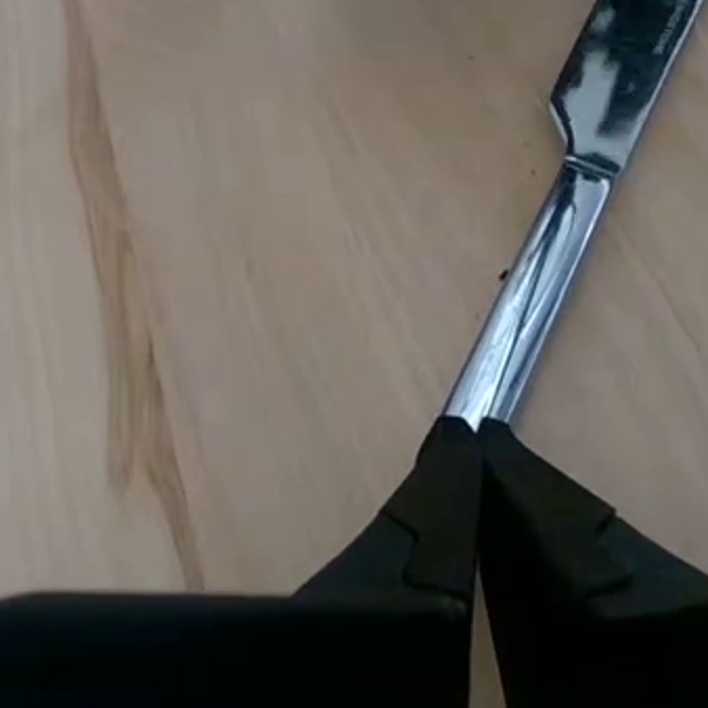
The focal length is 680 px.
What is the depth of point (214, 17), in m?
0.161
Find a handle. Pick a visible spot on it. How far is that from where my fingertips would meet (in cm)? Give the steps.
Where the fingertips would meet: at (477, 449), depth ≈ 10.9 cm
Handle: at (495, 375), depth ≈ 11.3 cm
Forward = object depth - fingertip depth = 11.3 - 10.9 = 0.4 cm
Right of the fingertips ≈ 0.3 cm
Down from the fingertips ≈ -1.2 cm
Total distance = sqrt(forward^2 + right^2 + down^2) = sqrt(0.4^2 + 0.3^2 + (-1.2)^2) = 1.3 cm
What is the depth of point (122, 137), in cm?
15.2
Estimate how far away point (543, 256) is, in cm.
12.0
